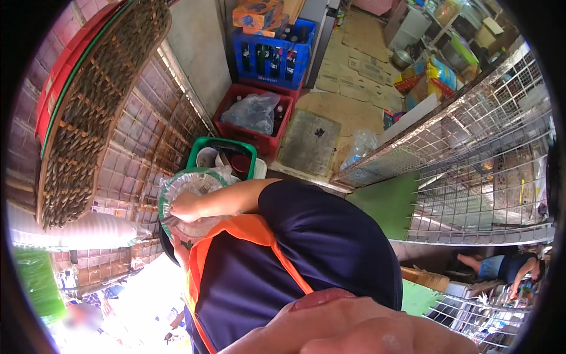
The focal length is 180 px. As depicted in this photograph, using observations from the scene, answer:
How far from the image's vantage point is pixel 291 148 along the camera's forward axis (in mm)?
1263

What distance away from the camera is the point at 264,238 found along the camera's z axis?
0.816ft

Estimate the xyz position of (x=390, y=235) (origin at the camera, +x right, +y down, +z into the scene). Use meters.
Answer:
(0.452, 0.228, 0.650)

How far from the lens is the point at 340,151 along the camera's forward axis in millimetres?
1301

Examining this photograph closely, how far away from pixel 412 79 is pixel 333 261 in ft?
6.32

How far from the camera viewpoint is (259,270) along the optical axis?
0.695ft

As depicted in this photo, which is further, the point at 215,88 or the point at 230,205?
the point at 215,88

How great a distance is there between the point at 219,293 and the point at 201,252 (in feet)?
0.30

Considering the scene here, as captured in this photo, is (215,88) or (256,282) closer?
(256,282)

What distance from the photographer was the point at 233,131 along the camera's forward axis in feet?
3.21

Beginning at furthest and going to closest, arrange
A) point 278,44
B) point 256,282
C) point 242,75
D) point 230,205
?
point 242,75 > point 278,44 > point 230,205 > point 256,282

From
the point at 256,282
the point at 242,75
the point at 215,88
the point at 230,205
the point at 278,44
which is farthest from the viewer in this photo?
the point at 242,75

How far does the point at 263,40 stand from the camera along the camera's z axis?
674mm

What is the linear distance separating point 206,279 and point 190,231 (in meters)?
0.28

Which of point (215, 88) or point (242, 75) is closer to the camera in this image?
point (215, 88)

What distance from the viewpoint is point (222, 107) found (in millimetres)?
985

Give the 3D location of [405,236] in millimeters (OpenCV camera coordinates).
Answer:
(475, 214, 575)

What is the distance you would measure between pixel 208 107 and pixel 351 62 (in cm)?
146.5

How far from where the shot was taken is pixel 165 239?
575 millimetres

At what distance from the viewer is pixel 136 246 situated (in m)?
0.47

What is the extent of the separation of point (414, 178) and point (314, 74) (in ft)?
3.34

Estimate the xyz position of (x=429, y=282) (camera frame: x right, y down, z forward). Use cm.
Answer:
(106.7, 73.8, 84.6)

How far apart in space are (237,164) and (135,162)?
1.320 feet
